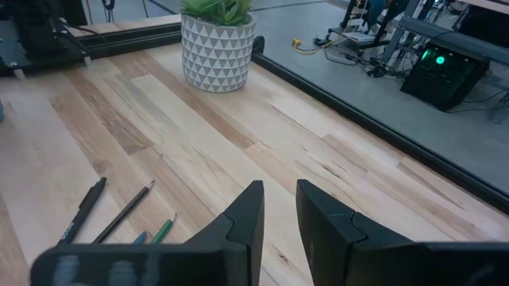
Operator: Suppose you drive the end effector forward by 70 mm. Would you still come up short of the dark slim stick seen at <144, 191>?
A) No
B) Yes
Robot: B) Yes
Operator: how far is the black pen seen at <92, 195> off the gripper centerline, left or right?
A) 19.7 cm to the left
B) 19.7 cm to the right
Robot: A) 19.7 cm to the left
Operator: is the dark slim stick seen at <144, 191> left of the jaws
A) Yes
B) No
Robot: A) Yes
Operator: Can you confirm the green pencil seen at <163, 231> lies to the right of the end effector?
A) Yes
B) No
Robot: B) No
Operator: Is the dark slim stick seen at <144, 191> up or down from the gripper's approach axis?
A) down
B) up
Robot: A) down
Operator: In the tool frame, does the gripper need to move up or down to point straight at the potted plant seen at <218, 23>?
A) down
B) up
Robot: B) up
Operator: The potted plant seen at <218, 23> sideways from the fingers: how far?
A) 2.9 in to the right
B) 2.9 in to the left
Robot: B) 2.9 in to the left
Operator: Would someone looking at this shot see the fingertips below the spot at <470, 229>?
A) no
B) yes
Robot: A) no
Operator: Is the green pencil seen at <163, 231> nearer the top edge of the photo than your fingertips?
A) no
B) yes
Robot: A) no
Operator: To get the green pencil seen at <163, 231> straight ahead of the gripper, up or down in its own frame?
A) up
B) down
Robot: B) down
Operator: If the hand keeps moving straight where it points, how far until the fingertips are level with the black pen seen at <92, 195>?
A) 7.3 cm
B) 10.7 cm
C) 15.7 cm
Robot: C) 15.7 cm
